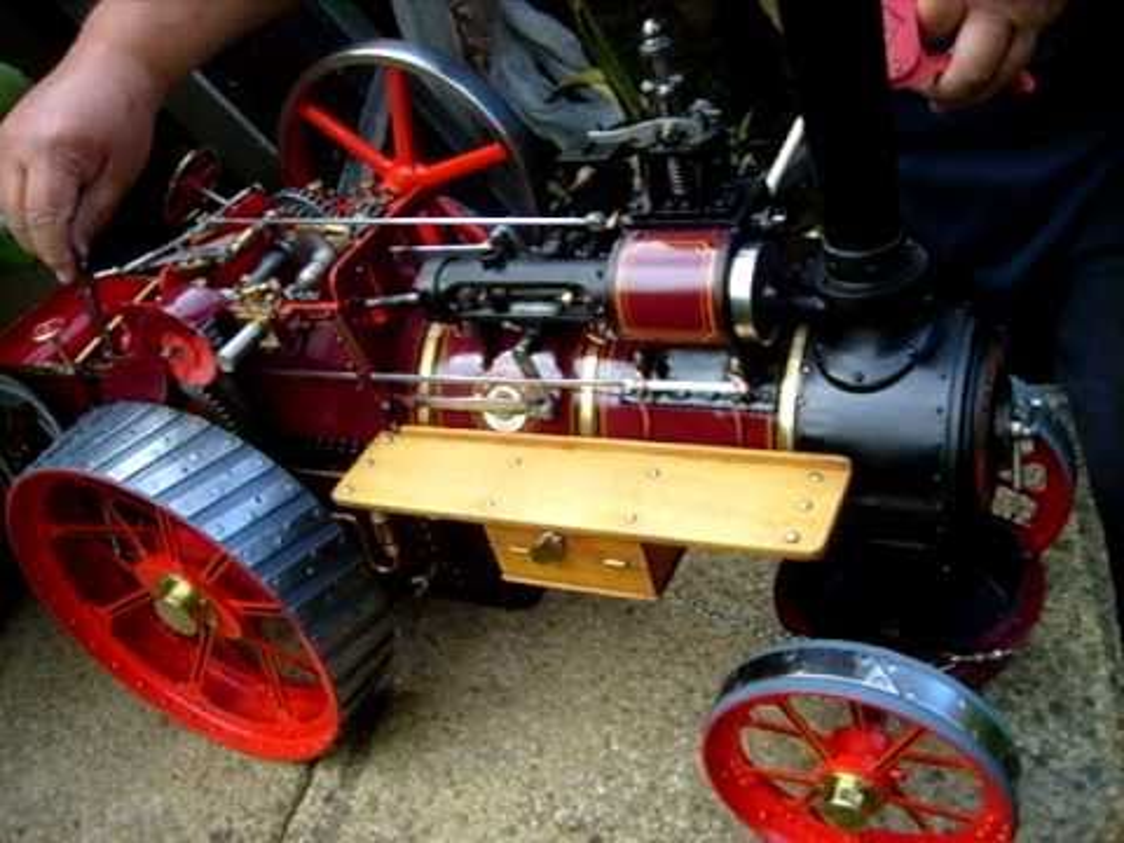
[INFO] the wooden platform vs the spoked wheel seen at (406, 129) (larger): the wooden platform
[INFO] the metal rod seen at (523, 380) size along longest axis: 0.29 m
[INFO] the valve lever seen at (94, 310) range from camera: 1.35 m
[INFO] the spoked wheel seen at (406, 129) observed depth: 1.41 m
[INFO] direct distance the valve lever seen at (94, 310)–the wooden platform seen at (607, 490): 0.39 m
